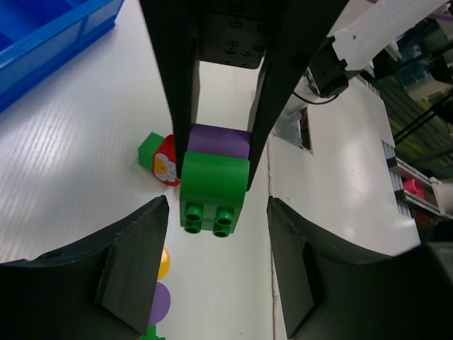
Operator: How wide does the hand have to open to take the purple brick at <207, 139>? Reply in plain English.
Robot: A gripper closing on the purple brick at <207, 139> needs an opening of about 1.6 centimeters.
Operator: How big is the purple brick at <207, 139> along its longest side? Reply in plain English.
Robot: The maximum extent of the purple brick at <207, 139> is roughly 3.1 centimeters.
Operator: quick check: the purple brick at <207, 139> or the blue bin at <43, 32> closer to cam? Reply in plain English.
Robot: Weighing the purple brick at <207, 139> against the blue bin at <43, 32> for camera distance, the nearer is the purple brick.
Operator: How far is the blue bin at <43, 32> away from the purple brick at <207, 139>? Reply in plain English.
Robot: As the crow flies, the blue bin at <43, 32> to the purple brick at <207, 139> is 20.6 centimeters.
